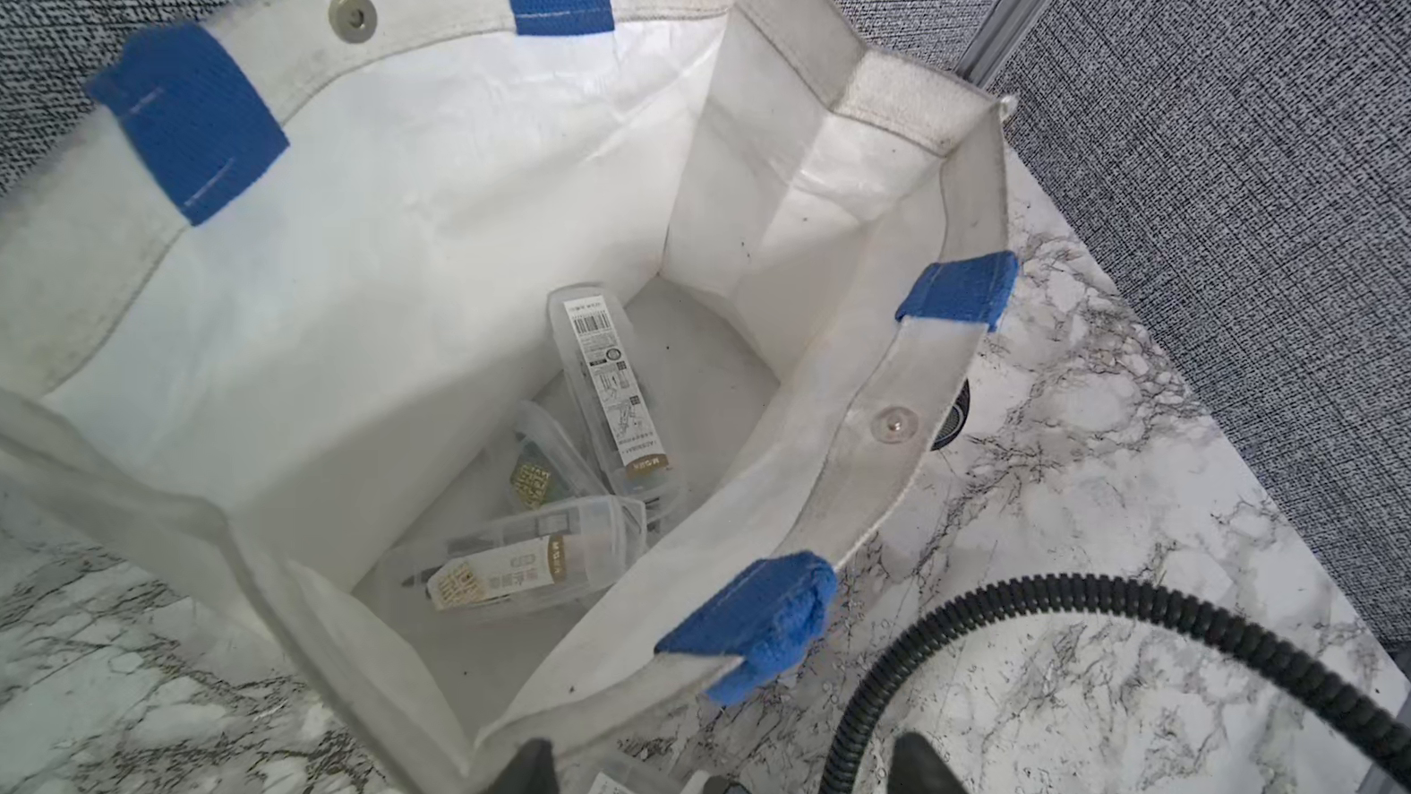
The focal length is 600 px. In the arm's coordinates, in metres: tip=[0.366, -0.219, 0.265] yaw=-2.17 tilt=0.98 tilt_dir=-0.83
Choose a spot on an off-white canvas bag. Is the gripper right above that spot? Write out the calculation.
Off-white canvas bag: at (391, 247)
Going straight down, the gripper lands at: (557, 758)
Offset right in the picture ≈ -0.100 m
Offset up in the picture ≈ 0.176 m
Picture right, in the arm's axes = (cos(yaw), sin(yaw)) = (cos(-2.17), sin(-2.17)) = (-0.564, -0.826)
Picture up, in the arm's axes = (-sin(yaw), cos(yaw)) = (0.826, -0.564)
Move = offset right × picture right + offset up × picture up = -0.100 × (-0.564, -0.826) + 0.176 × (0.826, -0.564) = (0.202, -0.017) m
New position = tip + move = (0.366, -0.219) + (0.202, -0.017) = (0.568, -0.236) m
Length of the move = √(0.202² + (-0.017)²) = 0.203 m
Lined up (within 0.02 m)? 0.203 ≥ 0.02, so no
